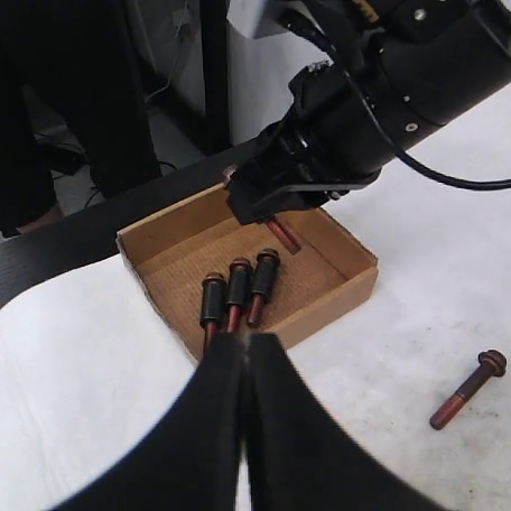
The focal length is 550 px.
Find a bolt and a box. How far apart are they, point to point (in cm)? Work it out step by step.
Bolt: pixel (493, 364), depth ≈ 39.2 cm
Box: pixel (192, 239), depth ≈ 50.4 cm
Gap in the image plane ≈ 23.6 cm
Depth gap = 50.4 - 39.2 = 11.2 cm
Distance = sqrt(gap in the image plane^2 + depth gap^2) = sqrt(23.6^2 + 11.2^2) = 26.1 cm
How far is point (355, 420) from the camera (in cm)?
37.6
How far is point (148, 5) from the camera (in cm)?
176.3
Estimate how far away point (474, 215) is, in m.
0.52
